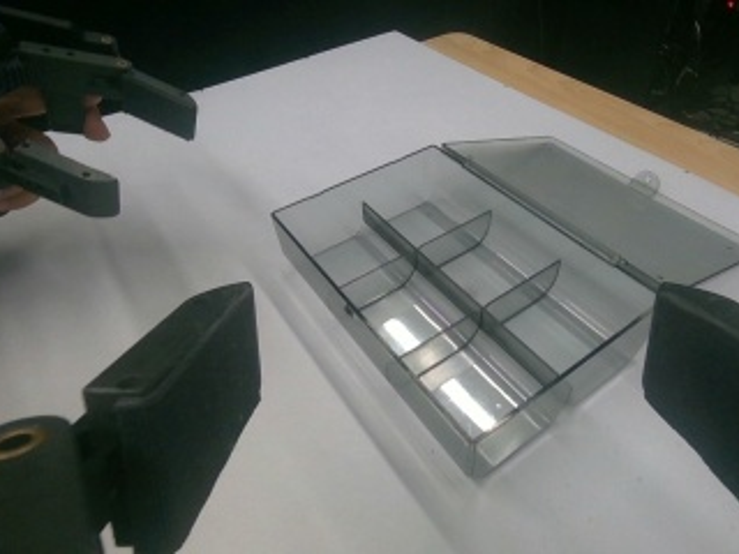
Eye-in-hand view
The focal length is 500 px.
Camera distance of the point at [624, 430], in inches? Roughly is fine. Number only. 9
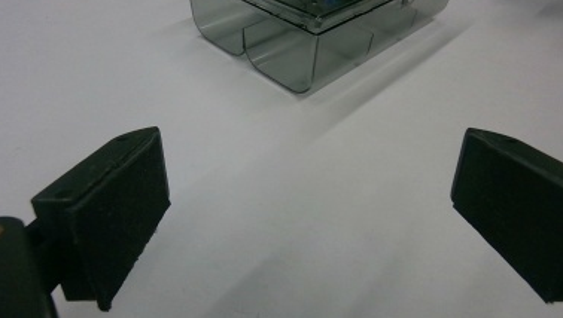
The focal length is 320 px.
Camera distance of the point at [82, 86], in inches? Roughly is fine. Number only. 8
